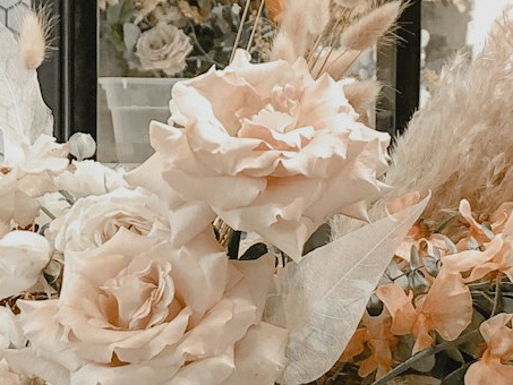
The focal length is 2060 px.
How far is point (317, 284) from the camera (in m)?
0.99
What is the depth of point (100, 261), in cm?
96.4
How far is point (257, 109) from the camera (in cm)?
95.3
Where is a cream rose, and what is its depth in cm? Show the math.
Position in the image: (155, 333)
Edge pixels: (35, 354), (262, 311)
Apparent span = √((262 - 35)² + (354 - 311)²) = 231 px
True span ≈ 10.7 cm
Distance from the camera = focal length × true span / apparent span = 2060 × 10.7 / 231 = 95.4 cm
